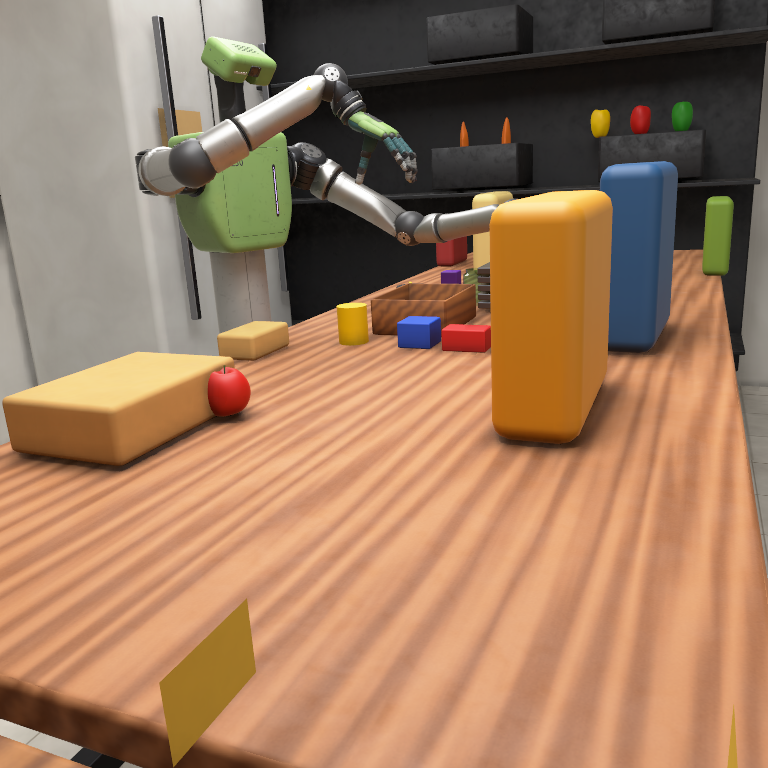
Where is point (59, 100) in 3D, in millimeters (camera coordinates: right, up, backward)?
(-1418, 1239, -3120)

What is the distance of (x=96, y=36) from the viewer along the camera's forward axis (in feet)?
9.695

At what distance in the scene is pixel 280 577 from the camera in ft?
2.357

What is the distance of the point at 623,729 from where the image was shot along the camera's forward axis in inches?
19.72

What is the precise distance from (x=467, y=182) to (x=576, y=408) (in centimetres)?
278.1

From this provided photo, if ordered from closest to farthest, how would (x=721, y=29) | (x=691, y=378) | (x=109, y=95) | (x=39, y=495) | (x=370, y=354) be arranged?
(x=39, y=495) → (x=691, y=378) → (x=370, y=354) → (x=109, y=95) → (x=721, y=29)

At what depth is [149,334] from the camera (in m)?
3.290

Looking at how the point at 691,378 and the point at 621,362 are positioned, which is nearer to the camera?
the point at 691,378

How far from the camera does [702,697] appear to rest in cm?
52.6

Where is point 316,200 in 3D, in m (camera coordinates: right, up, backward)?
(-0.366, 0.994, -3.868)

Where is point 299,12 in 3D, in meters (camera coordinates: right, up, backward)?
(-0.473, 2.078, -3.994)

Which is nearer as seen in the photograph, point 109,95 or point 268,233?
point 268,233

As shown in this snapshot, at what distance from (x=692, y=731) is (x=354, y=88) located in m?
3.994

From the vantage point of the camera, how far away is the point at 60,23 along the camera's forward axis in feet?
9.865

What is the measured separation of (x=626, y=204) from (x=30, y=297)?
3078 millimetres

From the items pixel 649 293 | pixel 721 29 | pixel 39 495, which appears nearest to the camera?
pixel 39 495

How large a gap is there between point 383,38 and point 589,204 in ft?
10.827

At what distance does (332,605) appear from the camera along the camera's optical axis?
666 millimetres

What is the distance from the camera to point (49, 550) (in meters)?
0.800

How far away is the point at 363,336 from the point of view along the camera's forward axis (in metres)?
1.698

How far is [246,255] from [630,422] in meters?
1.182

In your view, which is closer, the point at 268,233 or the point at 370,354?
the point at 370,354

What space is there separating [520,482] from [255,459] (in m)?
0.380
